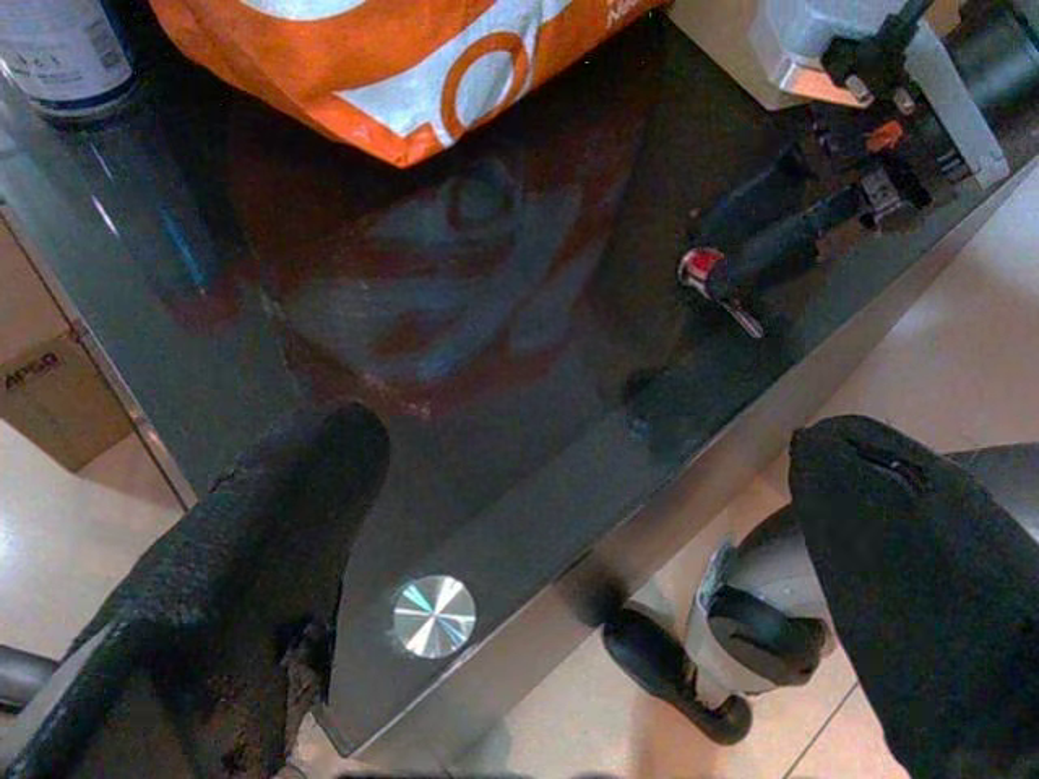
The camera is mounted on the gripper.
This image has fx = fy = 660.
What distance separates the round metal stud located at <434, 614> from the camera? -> 23.0 centimetres.
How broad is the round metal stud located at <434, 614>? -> 2.9 centimetres.
